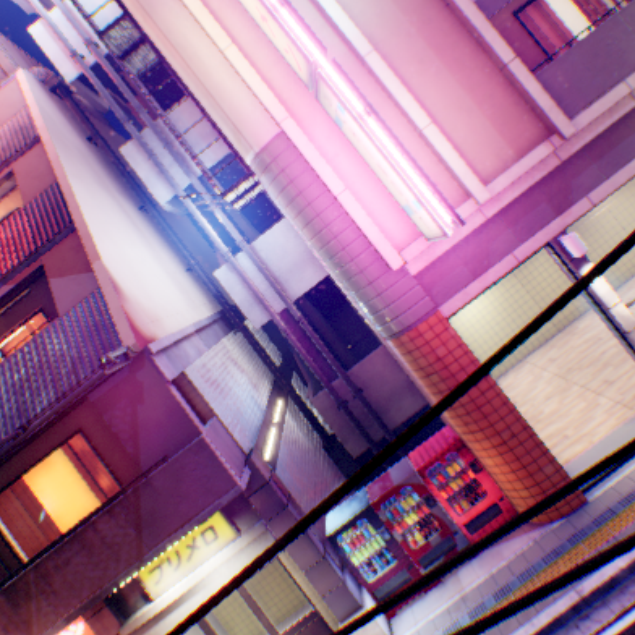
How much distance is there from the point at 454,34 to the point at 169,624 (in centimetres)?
1265

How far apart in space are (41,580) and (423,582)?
383 inches

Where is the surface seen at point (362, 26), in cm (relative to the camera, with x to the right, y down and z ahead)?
(86, -566, 951)

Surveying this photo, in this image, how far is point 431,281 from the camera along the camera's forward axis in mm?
10073

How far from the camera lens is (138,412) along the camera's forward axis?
947 centimetres

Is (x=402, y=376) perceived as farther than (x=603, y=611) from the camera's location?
Yes

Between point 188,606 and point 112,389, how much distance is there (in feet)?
15.0

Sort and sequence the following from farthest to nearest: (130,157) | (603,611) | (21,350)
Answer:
(130,157), (21,350), (603,611)

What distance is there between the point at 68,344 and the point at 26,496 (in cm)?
383

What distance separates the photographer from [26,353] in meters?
10.2

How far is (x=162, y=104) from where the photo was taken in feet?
60.8

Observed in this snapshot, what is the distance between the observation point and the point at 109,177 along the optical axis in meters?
15.3

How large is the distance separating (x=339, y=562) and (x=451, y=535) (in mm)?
2305

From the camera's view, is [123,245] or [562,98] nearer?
[562,98]

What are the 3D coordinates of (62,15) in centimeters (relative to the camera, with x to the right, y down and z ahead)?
(-765, -904, 1410)

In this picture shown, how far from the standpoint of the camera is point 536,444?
34.0 feet

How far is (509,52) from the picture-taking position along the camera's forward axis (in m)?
9.29

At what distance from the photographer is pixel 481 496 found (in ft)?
36.8

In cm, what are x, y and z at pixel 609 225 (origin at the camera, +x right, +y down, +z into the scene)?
(955, -311, 1740)

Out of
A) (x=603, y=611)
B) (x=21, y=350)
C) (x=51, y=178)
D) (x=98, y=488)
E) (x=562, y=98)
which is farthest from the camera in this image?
(x=51, y=178)

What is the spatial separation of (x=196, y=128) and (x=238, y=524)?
10.5 metres

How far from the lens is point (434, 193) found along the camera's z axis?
8.20 m

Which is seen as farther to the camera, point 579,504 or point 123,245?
point 123,245
